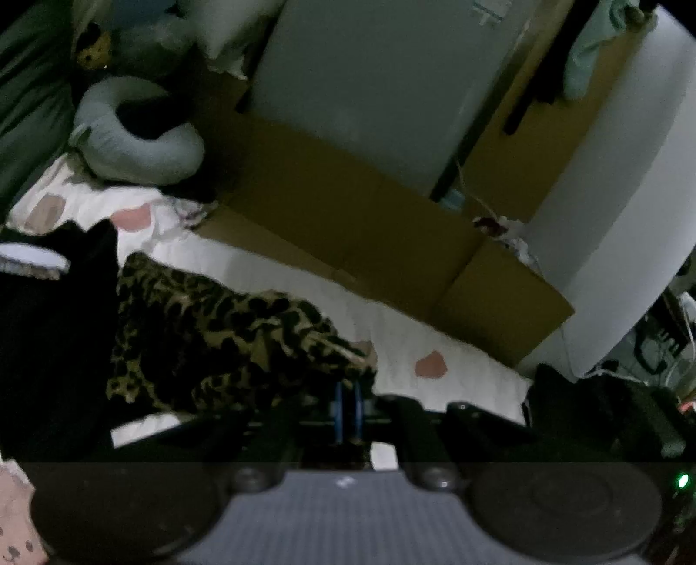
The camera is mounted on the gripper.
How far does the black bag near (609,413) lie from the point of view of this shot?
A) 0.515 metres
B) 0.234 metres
A
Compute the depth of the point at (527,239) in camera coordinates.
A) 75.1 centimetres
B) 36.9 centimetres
A
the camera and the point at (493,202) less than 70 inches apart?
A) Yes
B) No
A
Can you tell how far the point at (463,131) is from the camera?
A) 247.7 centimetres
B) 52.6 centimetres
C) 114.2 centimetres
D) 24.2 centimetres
B
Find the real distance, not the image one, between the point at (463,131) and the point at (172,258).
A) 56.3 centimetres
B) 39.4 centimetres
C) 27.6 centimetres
A
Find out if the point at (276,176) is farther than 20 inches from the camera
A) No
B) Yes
B
